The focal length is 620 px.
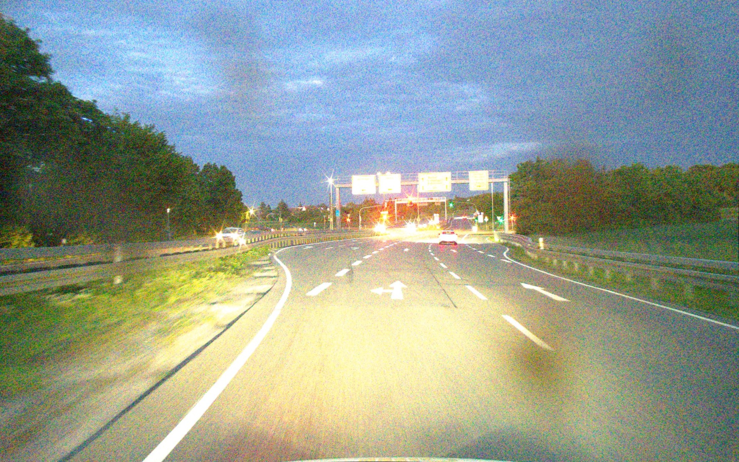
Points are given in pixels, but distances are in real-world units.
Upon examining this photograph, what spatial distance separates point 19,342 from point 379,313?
221 inches

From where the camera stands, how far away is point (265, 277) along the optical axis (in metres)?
21.1

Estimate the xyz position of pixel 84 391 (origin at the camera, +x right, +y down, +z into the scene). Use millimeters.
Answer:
(-2778, 1490, 5925)

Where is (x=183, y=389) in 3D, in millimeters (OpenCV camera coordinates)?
(-1823, 1462, 5891)

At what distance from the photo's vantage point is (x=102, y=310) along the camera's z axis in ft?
35.5

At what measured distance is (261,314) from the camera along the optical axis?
10.9 meters

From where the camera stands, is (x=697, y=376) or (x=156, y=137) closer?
(x=697, y=376)

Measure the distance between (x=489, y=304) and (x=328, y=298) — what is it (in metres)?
3.49

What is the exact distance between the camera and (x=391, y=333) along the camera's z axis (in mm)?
9169

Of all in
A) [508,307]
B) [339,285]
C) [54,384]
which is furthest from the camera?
[339,285]

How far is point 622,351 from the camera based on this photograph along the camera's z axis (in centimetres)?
785

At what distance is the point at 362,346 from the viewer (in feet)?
26.7

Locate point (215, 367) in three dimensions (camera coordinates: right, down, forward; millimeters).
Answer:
(-1737, 1449, 6742)

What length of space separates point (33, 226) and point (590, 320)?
1551 inches

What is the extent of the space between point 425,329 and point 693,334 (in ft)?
13.0

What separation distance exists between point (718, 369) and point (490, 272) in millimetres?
15840

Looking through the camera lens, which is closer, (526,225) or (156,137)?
(156,137)

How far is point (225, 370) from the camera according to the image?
6.66 meters

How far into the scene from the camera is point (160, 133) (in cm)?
5073

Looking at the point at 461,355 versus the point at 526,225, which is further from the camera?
the point at 526,225

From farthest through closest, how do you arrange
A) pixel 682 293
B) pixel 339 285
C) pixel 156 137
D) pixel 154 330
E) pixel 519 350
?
pixel 156 137 → pixel 339 285 → pixel 682 293 → pixel 154 330 → pixel 519 350

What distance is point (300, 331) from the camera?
9.30 meters

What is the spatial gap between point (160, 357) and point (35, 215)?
38818 mm
